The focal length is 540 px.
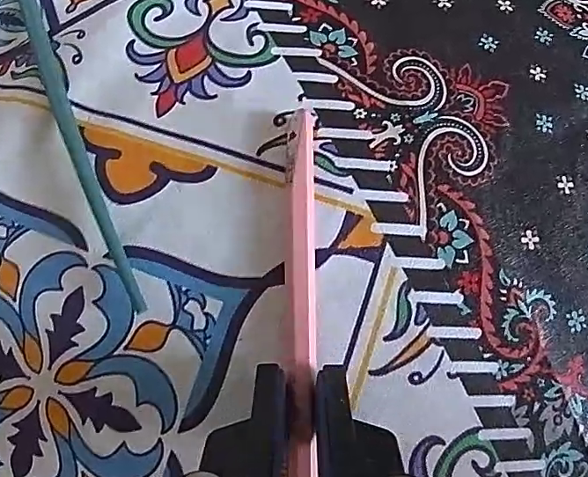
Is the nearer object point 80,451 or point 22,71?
point 80,451

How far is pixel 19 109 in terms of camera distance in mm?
145

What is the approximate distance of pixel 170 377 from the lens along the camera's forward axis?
127 mm

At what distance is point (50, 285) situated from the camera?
0.132 meters

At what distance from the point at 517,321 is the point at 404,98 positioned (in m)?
0.070

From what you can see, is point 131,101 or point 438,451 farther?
point 131,101

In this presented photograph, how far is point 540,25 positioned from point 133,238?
0.148 m

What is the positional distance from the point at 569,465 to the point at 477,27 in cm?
13.6

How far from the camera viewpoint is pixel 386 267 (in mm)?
137

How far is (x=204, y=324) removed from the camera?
0.131m

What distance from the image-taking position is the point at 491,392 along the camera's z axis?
129mm

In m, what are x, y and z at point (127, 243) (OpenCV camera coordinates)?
(-0.043, 0.001, 0.136)

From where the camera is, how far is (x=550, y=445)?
124 millimetres

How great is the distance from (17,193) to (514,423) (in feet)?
0.488

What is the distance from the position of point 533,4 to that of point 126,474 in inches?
7.63

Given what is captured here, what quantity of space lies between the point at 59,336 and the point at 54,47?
0.090 metres

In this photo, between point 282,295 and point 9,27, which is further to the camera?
point 9,27

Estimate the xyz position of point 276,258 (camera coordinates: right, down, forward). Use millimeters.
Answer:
(-4, 5, 136)

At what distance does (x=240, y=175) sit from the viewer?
14.2 cm

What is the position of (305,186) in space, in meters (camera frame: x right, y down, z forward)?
(0.003, -0.013, 0.137)

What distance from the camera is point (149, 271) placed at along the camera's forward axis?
13.4 centimetres
